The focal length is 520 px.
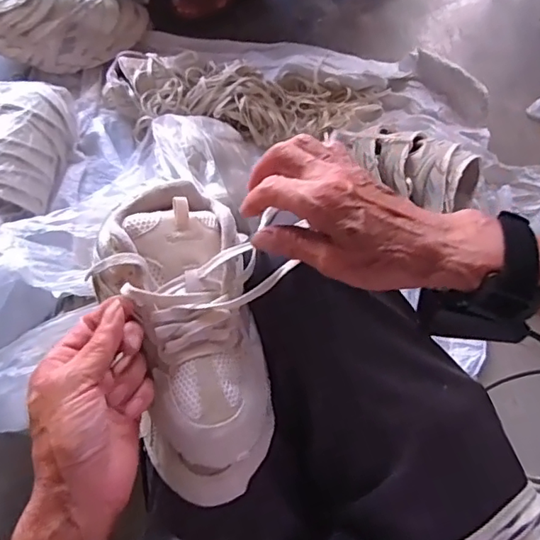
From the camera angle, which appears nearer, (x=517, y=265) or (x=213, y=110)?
(x=517, y=265)

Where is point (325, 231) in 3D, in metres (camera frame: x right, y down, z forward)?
(0.035, -0.026, 0.332)

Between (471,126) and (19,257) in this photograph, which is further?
(471,126)

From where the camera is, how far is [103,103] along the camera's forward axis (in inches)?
43.01

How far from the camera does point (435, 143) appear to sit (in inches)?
36.43

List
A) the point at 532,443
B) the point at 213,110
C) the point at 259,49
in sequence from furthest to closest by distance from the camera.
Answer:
the point at 259,49, the point at 213,110, the point at 532,443

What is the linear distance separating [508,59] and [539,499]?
105.9 centimetres

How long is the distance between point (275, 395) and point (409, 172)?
0.617m

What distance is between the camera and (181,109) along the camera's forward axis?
1.010 m

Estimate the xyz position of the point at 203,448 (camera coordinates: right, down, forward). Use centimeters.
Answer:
(-4.7, 12.0, 37.9)

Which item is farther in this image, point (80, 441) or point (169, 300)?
point (169, 300)

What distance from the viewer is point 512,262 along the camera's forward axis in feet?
1.025

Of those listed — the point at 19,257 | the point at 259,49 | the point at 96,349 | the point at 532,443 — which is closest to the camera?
the point at 96,349

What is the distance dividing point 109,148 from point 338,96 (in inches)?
19.64

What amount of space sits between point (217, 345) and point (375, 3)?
1.148 m

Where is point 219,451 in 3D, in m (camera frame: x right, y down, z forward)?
(-0.035, 0.121, 0.377)

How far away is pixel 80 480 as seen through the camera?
311 millimetres

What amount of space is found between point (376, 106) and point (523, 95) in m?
0.349

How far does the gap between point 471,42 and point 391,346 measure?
1057 millimetres

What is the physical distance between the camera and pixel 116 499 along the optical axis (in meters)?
0.332

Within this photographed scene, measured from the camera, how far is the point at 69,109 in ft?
3.313

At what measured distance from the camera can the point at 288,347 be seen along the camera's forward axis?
1.416 feet

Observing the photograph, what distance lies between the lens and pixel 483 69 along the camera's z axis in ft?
3.752
